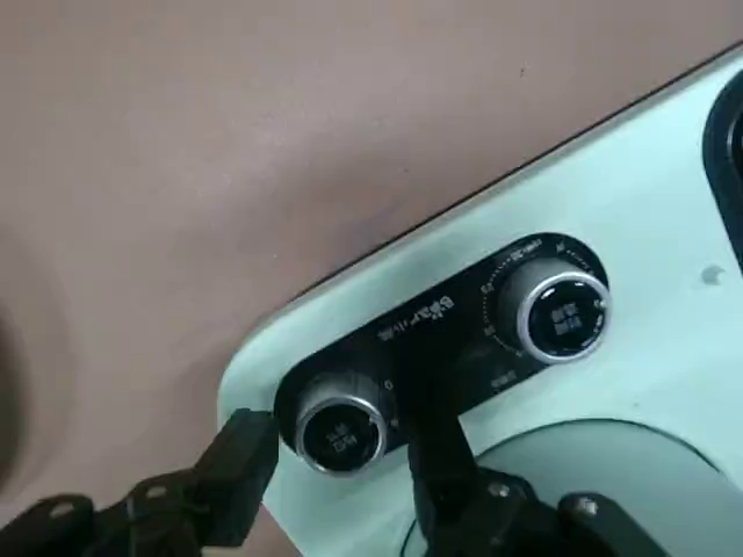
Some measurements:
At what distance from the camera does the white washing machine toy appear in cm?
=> 14.8
